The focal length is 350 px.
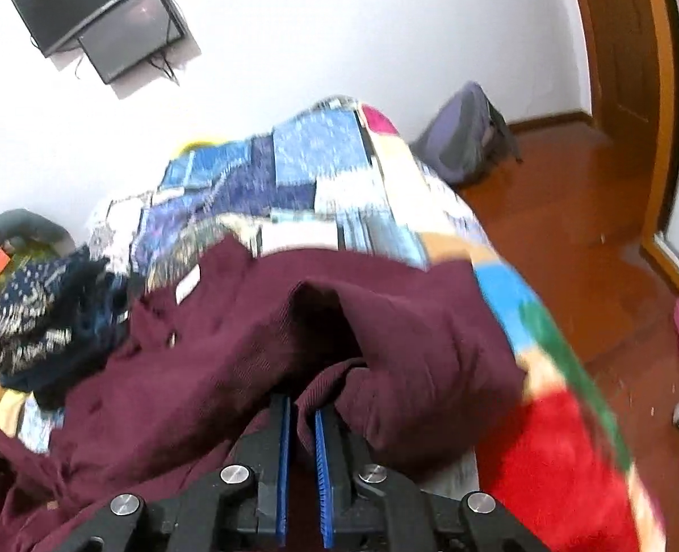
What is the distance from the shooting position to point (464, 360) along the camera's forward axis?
11.9 cm

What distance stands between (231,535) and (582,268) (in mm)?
1155

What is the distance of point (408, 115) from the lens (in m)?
1.445

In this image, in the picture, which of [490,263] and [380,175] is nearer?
[490,263]

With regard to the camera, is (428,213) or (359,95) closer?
(428,213)

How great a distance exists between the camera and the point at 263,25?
1.076 metres

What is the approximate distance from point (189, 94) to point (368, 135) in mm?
914

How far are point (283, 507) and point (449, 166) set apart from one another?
1.416 m

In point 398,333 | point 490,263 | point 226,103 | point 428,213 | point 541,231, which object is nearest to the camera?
point 398,333

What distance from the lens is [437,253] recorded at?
333mm

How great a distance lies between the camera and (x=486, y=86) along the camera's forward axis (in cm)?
139.6

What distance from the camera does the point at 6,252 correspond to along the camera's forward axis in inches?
38.86

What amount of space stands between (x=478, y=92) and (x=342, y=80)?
0.553 m

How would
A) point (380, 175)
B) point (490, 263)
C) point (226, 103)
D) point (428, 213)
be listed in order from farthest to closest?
point (226, 103) → point (380, 175) → point (428, 213) → point (490, 263)

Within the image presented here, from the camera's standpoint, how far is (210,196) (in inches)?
23.88

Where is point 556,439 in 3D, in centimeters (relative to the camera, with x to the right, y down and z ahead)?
(13.1, 8.8, 15.8)

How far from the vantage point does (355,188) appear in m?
0.602

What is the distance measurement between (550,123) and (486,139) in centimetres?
73.0

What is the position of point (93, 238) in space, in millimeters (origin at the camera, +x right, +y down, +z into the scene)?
(-547, -102, 640)

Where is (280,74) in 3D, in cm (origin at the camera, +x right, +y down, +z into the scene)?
(-20.7, -82.4, 122.4)

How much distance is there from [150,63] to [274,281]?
4.298 ft

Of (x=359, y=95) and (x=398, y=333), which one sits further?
(x=359, y=95)

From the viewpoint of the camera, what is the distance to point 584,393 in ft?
0.615
